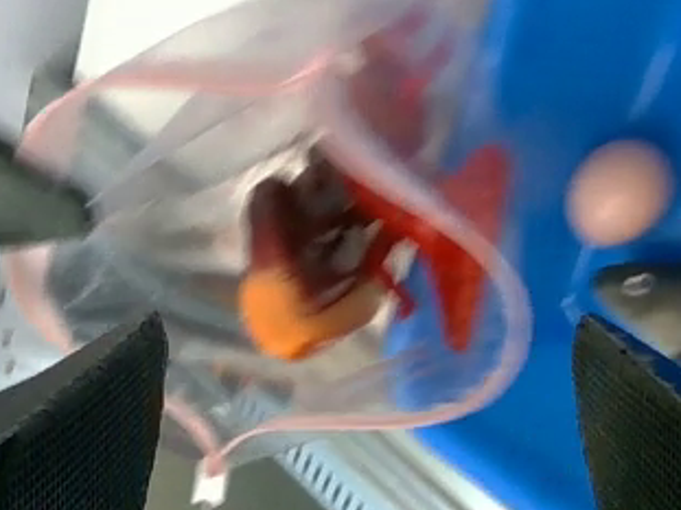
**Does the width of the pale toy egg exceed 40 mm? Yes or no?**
Yes

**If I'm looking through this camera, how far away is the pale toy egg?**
The depth is 423 mm.

